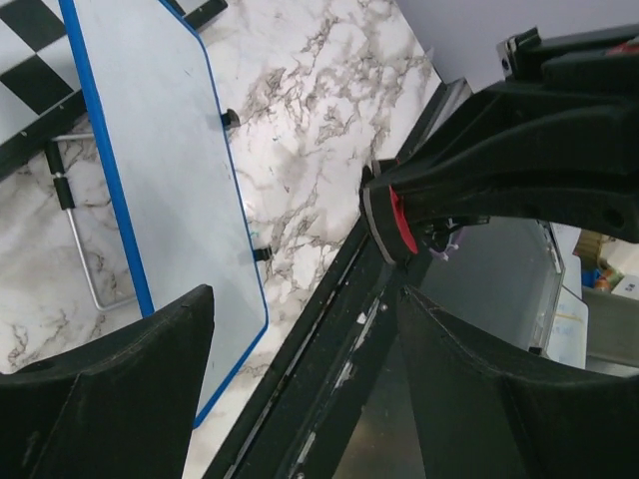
Query: Horizontal alignment with the whiteboard @ x=143, y=65 requires moving which way, left or right?
Result: left
Query: How far ahead of the fingertips, along the gripper's axis, is the whiteboard @ x=143, y=65? Measure in meters.
Result: 0.167
